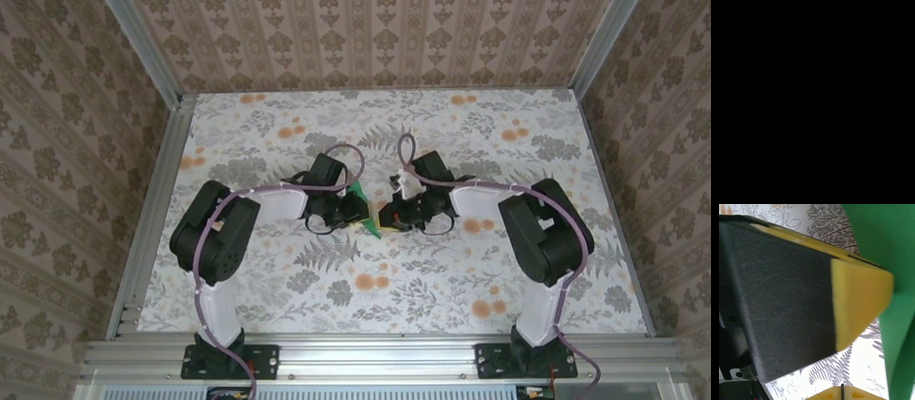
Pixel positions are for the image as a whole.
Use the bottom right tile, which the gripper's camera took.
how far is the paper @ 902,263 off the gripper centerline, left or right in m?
Right by 0.029m.
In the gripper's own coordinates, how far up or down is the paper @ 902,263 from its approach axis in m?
Up by 0.058m.
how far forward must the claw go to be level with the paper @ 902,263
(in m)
0.025m.
